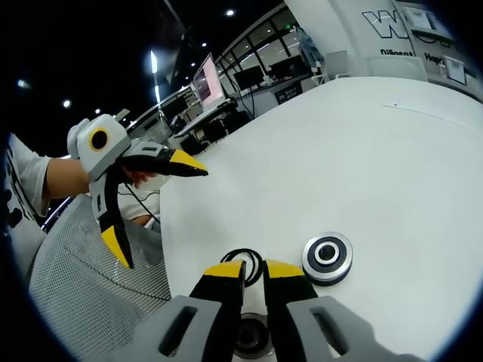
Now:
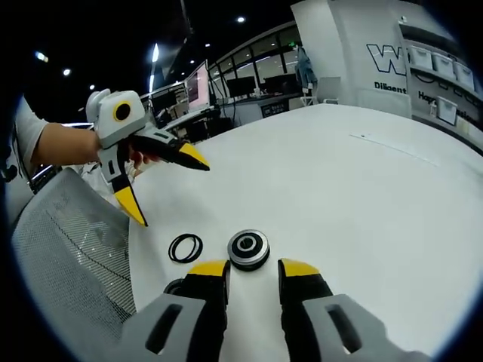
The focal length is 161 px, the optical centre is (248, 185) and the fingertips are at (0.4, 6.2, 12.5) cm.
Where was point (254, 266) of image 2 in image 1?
[337, 280]
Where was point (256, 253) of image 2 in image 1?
[340, 265]
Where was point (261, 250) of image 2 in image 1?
[345, 261]
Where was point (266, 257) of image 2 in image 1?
[348, 269]
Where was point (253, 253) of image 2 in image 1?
[336, 265]
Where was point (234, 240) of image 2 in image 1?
[310, 249]
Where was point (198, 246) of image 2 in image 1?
[258, 263]
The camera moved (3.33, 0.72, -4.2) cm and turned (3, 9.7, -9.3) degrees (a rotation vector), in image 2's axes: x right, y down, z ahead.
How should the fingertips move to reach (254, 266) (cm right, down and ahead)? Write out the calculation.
Same point in image 1: (337, 280)
Lens distortion: too large to triangulate
Estimated depth ≈ 14.0 cm
Right of the camera ≈ 0.6 cm
Down from the camera ≈ 7.7 cm
Offset = (right, down, depth) − fingertips = (0.6, 7.7, 14.0) − (0.4, 6.2, 12.5) = (0.2, 1.5, 1.5) cm
Between the fingers? maybe
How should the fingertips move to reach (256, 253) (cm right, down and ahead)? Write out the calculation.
Same point in image 1: (340, 265)
Lens distortion: too large to triangulate
Estimated depth ≈ 14.2 cm
Right of the camera ≈ 0.8 cm
Down from the camera ≈ 6.3 cm
Offset = (right, down, depth) − fingertips = (0.8, 6.3, 14.2) − (0.4, 6.2, 12.5) = (0.4, 0.1, 1.7) cm
Between the fingers? no
